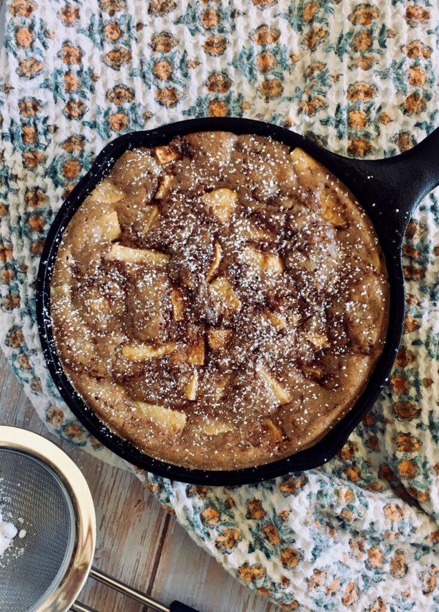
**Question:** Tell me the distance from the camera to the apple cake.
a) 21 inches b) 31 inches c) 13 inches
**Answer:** a

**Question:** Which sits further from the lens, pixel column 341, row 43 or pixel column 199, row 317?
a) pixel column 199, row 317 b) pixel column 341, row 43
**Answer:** b

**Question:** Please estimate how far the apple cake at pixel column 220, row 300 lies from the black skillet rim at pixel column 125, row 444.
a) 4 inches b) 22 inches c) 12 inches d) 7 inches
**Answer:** a

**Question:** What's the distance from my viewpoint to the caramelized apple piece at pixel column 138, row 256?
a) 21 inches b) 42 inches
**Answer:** a

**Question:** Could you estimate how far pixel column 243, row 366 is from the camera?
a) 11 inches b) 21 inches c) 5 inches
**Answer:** b

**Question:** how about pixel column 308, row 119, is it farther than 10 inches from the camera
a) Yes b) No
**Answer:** a

